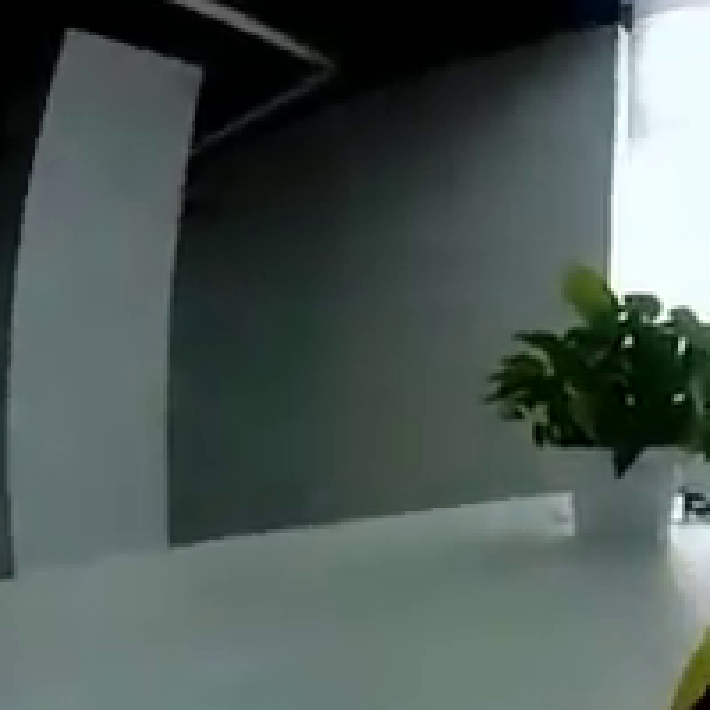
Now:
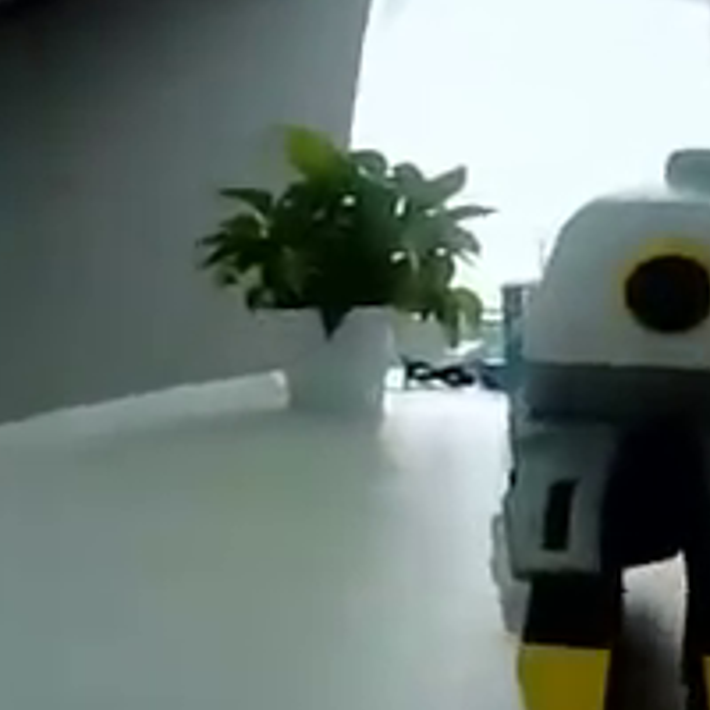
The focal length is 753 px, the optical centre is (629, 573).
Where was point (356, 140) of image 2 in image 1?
[621, 276]
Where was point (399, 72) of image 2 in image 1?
[648, 204]
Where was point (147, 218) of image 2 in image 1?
[411, 341]
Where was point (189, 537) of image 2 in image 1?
[520, 672]
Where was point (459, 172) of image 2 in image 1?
out of view
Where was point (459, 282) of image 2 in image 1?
out of view
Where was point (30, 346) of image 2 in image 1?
[295, 454]
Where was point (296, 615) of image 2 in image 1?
out of view
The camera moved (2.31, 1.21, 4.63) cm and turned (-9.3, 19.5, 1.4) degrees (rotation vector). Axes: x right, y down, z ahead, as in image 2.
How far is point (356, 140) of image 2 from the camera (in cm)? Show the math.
In image 1: (621, 276)
Lens distortion: too large to triangulate
Estimated depth ~ 202.7 cm
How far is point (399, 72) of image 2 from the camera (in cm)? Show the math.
In image 1: (648, 204)
Lens distortion: too large to triangulate
Estimated depth ~ 197.3 cm
